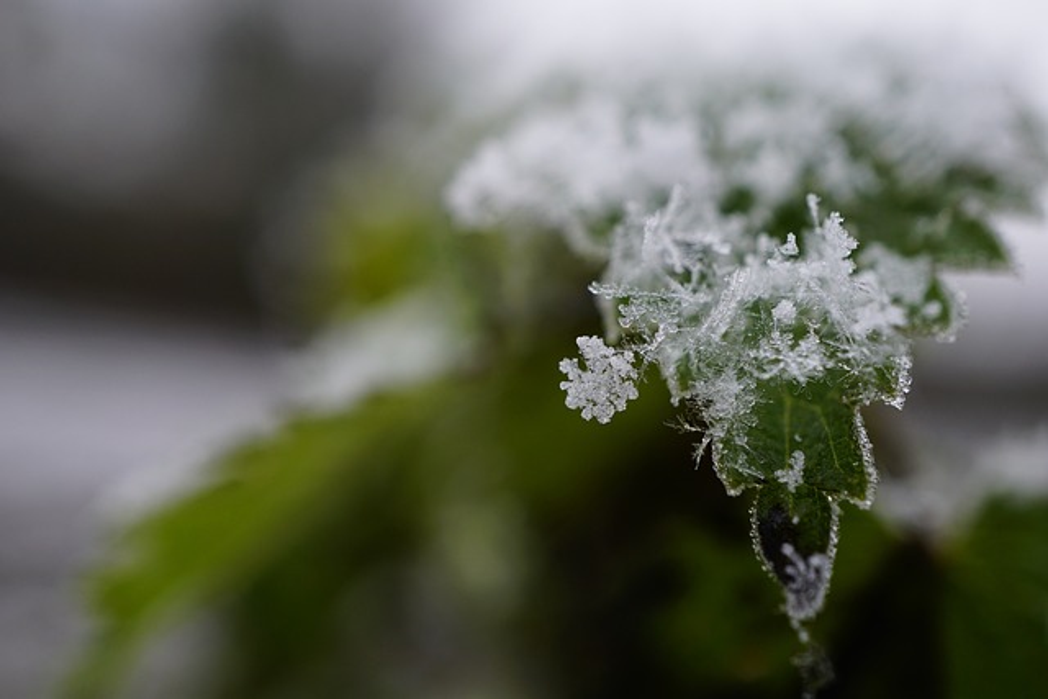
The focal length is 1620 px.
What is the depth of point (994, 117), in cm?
9.6
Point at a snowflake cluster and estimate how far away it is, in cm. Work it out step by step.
Location: (745, 313)
Endpoints: (595, 290), (906, 336)
Span in pixels = sqrt((906 - 595)^2 + (336 - 290)^2) = 314 px
Actual span ≈ 1.3 cm
Distance from the camera = focal length * actual span / span in pixels = 1620 * 1.3 / 314 = 6.7 cm
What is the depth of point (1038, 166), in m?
0.094
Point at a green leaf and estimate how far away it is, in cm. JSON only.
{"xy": [804, 436], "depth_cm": 6.8}
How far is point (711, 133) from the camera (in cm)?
9.3
